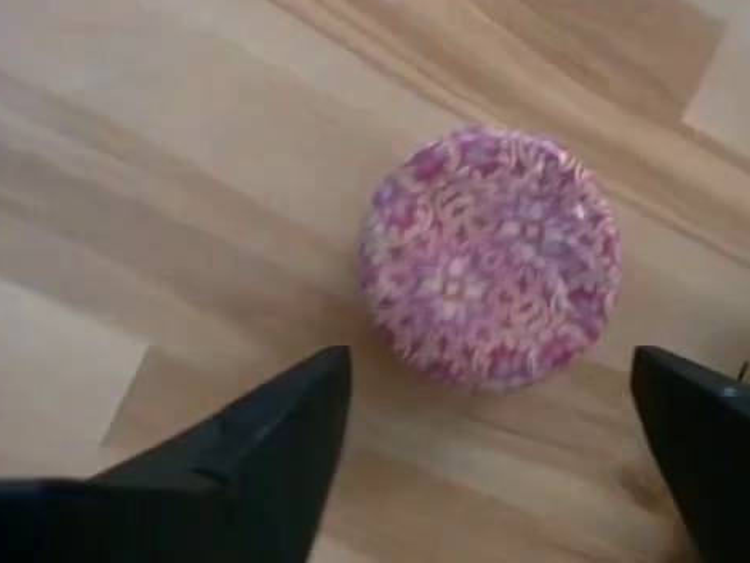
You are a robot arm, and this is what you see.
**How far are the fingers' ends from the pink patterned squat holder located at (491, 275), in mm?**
20 millimetres.

